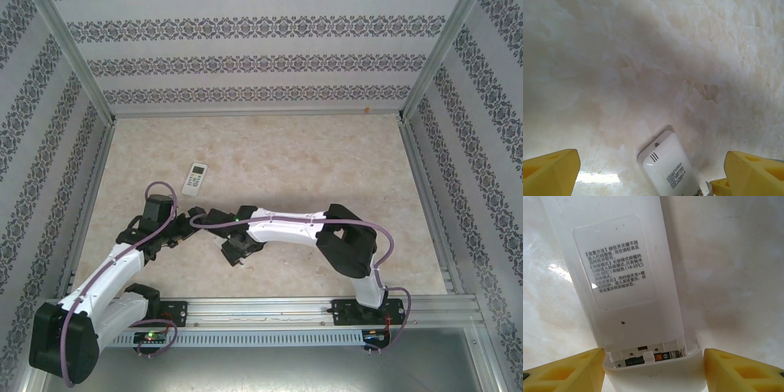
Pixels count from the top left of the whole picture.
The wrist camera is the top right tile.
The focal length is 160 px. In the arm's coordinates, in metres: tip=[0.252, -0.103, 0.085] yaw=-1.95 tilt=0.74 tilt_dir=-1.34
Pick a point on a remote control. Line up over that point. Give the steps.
Remote control: at (669, 167)
Where the gripper would land: (605, 131)
Error right in the image ≈ 0.068 m
Error up in the image ≈ -0.048 m
Image right, in the arm's axes = (cos(yaw), sin(yaw)) = (cos(-1.95), sin(-1.95)) = (-0.370, -0.929)
Image up, in the arm's axes = (-sin(yaw), cos(yaw)) = (0.929, -0.370)
Move = error right × image right + error up × image up = 0.068 × (-0.370, -0.929) + (-0.048) × (0.929, -0.370) = (-0.070, -0.045) m
New position = tip + move = (0.252, -0.103) + (-0.070, -0.045) = (0.182, -0.148) m
Length of the move = √((-0.070)² + (-0.045)²) = 0.083 m
Lined up to begin with (within 0.02 m)? 0.083 ≥ 0.02, so no
